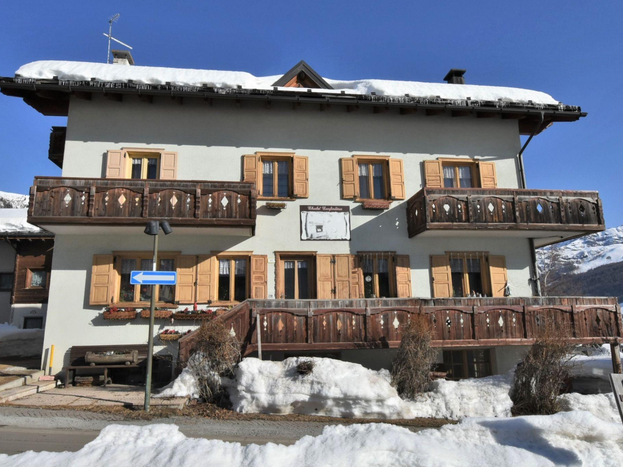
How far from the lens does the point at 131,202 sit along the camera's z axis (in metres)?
12.9

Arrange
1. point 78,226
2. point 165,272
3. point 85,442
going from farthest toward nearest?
1. point 78,226
2. point 165,272
3. point 85,442

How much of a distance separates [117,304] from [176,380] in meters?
4.61

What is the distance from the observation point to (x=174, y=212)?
42.6 feet

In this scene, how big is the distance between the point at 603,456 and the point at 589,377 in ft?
25.3

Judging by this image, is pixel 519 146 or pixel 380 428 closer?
pixel 380 428

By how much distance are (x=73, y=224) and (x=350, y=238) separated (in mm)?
8338

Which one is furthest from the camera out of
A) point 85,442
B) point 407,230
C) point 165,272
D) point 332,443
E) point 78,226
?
point 407,230

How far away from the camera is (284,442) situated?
7.01 meters

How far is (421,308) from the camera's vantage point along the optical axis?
481 inches

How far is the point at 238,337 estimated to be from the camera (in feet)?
36.3

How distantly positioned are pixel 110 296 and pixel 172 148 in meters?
5.04

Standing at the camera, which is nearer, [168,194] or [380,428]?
[380,428]

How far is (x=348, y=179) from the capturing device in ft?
50.0

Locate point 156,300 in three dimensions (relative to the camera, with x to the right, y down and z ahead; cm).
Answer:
(-475, 207, 1386)

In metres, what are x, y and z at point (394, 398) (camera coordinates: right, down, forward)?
(1.67, 3.34, 9.25)

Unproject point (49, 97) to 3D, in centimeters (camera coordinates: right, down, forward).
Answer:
(-842, -439, 1439)

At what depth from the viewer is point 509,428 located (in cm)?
602

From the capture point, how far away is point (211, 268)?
1413 cm

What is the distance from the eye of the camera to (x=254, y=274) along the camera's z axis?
14.2 meters

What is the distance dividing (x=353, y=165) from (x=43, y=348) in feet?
36.2

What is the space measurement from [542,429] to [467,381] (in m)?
4.64

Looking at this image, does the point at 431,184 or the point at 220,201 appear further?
the point at 431,184
